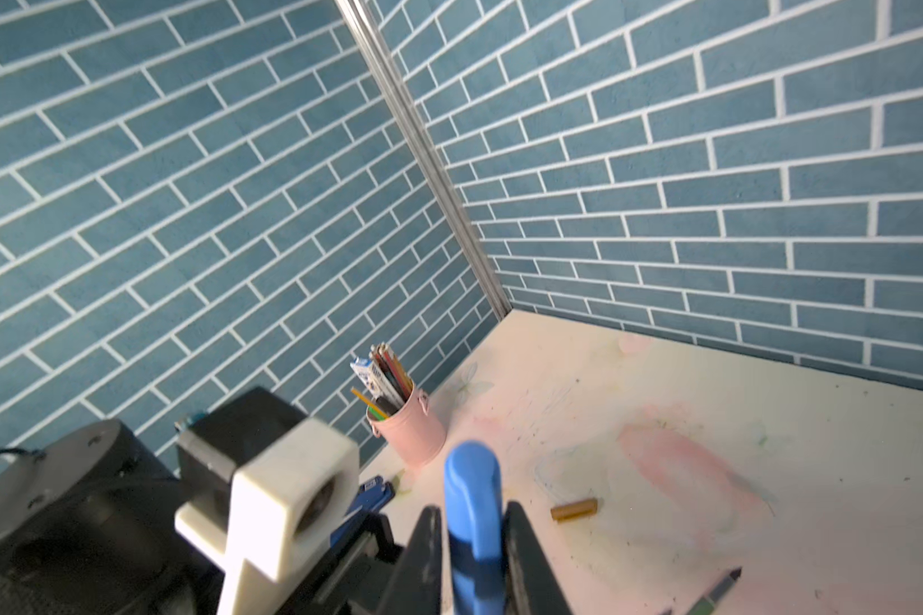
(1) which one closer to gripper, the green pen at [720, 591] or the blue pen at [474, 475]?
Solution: the blue pen
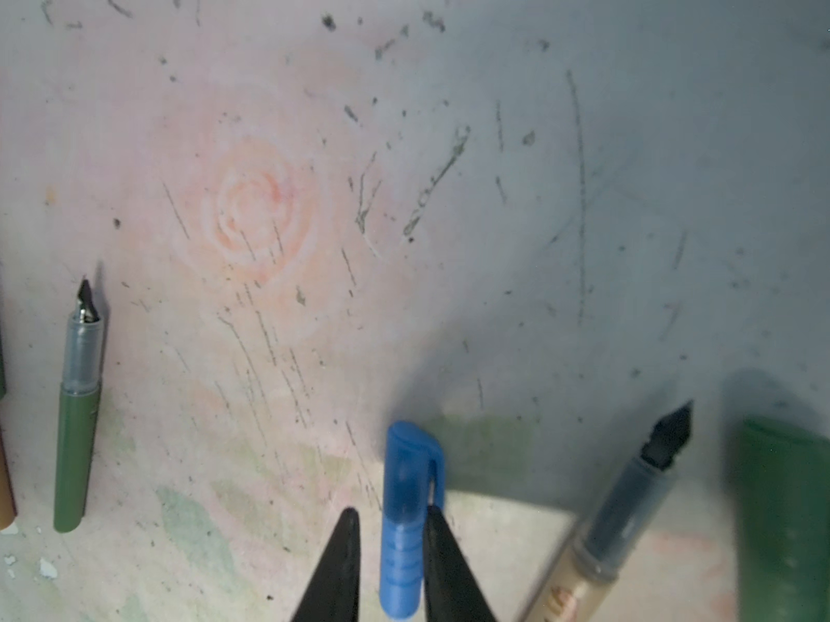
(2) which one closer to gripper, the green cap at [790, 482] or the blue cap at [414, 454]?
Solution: the blue cap
